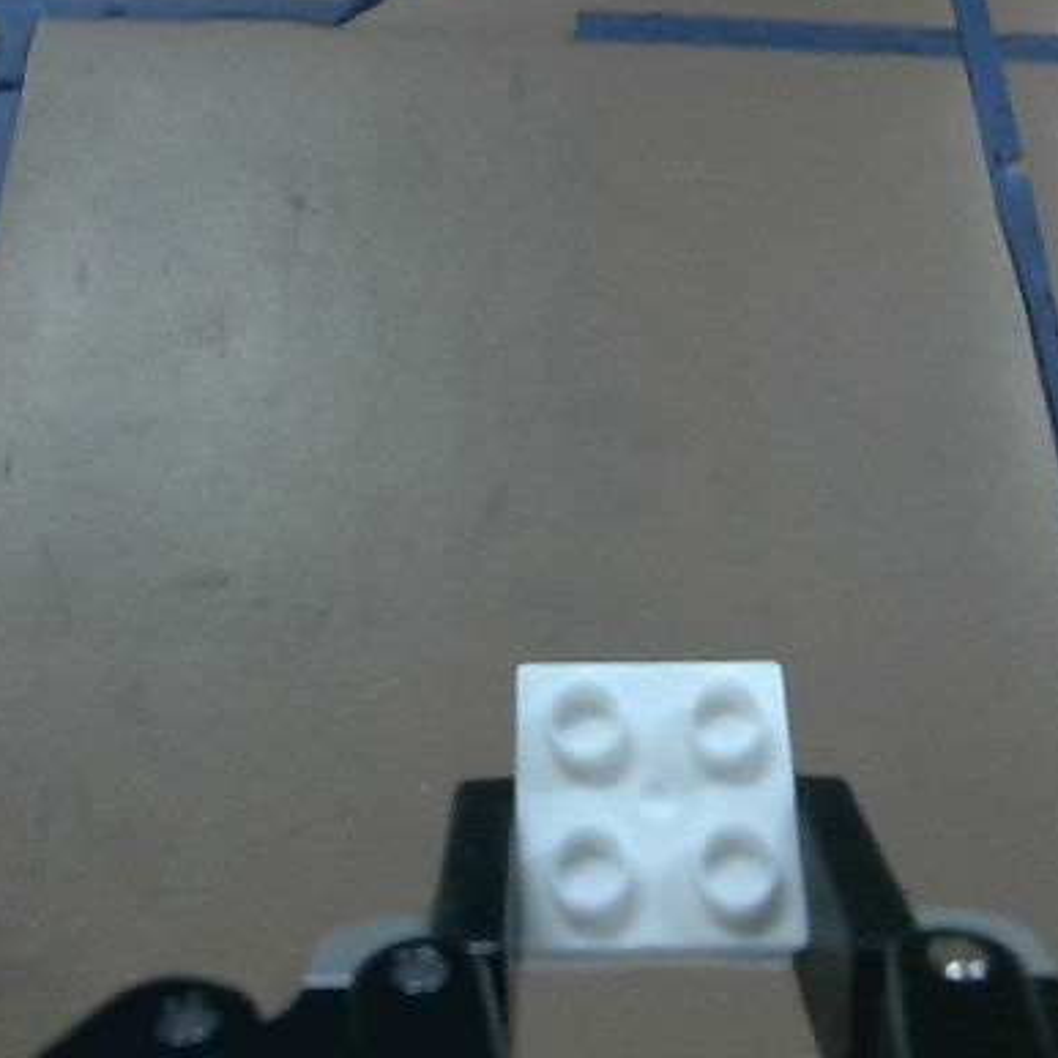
Prompt: What depth would a depth sensor at the camera report for the block?
Options: 14.4 centimeters | 25.1 centimeters
Response: 14.4 centimeters

Prompt: What's the grasp width for the block?
Options: 3.1 centimeters | 6.2 centimeters | 12.3 centimeters
Response: 3.1 centimeters

